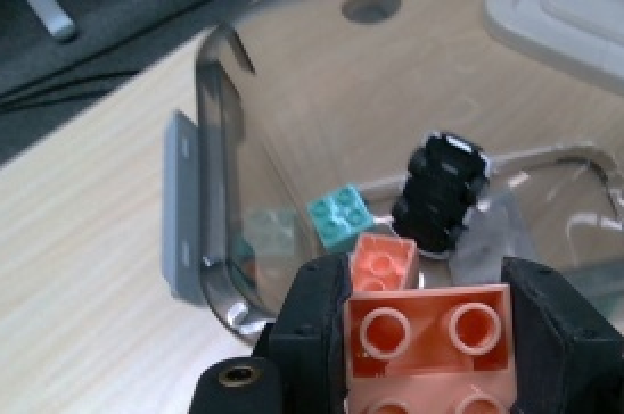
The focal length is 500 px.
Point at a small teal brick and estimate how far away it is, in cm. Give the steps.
Pixel: (340, 217)
Edges: (317, 233), (366, 208)
Size in the image = sqrt((366 - 317)^2 + (233 - 208)^2) = 55 px
Actual size ≈ 3.2 cm
Depth = focal length * actual size / size in the image = 500 * 3.2 / 55 = 29.1 cm
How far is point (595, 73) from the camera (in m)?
0.337
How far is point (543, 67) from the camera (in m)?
0.353
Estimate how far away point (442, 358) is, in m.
0.095
